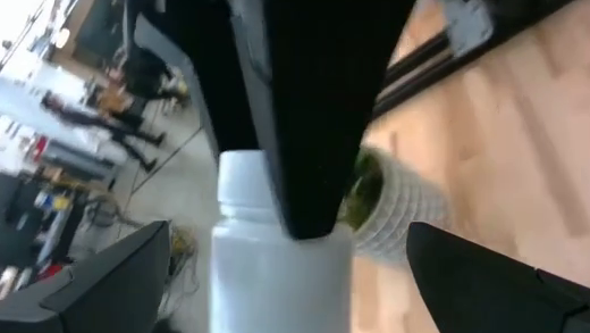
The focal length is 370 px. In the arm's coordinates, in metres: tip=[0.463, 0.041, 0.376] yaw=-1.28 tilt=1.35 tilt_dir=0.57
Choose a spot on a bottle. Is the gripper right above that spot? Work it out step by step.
Bottle: at (280, 276)
Going straight down, the gripper lands at: (291, 237)
Error right in the picture ≈ 0.004 m
Error up in the picture ≈ -0.020 m
Picture right, in the arm's axes = (cos(yaw), sin(yaw)) = (cos(-1.28), sin(-1.28)) = (0.287, -0.958)
Picture up, in the arm's axes = (-sin(yaw), cos(yaw)) = (0.958, 0.287)
Move = error right × picture right + error up × picture up = 0.004 × (0.287, -0.958) + (-0.020) × (0.958, 0.287) = (-0.018, -0.010) m
Target = tip + move = (0.463, 0.041) + (-0.018, -0.010) = (0.445, 0.031) m
Length of the move = √((-0.018)² + (-0.010)²) = 0.021 m
Lined up (within 0.02 m)? 0.021 ≥ 0.02, so no
